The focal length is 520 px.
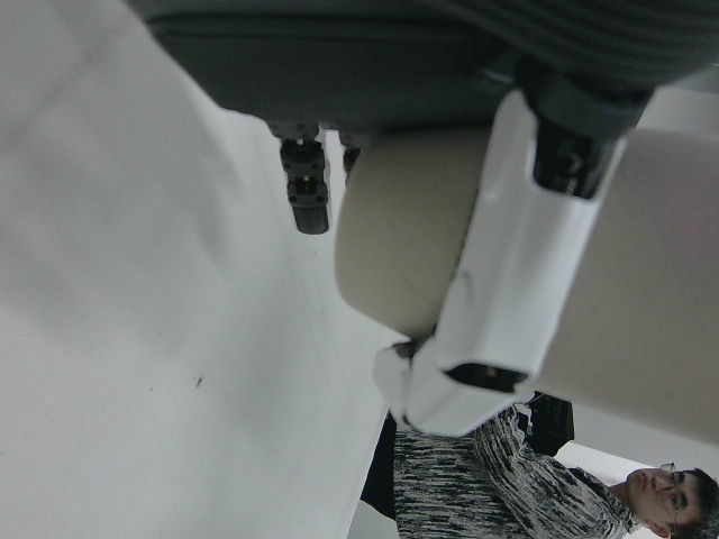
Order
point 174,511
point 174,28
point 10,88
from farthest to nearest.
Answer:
1. point 174,511
2. point 10,88
3. point 174,28

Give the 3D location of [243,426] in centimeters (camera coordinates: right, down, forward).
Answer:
(-9.8, 13.2, 43.0)

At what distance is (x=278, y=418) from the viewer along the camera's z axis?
507 mm

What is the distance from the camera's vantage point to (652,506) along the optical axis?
1.426 metres

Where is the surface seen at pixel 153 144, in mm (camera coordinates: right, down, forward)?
(-98, -58, 244)

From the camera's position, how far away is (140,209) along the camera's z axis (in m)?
0.247

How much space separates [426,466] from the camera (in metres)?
1.445

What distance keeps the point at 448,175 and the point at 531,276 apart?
2.7cm

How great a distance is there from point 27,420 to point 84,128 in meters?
0.121

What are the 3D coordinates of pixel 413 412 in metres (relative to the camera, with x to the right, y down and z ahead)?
(0.010, 0.029, 0.102)

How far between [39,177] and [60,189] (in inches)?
0.41

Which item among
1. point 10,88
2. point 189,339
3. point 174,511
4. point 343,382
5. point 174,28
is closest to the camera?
point 174,28

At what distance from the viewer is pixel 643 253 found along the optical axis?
86 mm

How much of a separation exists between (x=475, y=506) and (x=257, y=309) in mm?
1192

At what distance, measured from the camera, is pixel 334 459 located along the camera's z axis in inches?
32.02

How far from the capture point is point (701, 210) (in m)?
0.086

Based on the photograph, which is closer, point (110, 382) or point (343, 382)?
point (110, 382)

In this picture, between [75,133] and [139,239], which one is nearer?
[75,133]

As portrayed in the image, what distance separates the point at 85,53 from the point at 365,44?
170mm

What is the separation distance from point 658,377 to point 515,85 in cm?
5.5

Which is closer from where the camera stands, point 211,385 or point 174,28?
point 174,28

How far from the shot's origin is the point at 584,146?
7.1 centimetres

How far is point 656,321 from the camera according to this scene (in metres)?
0.085
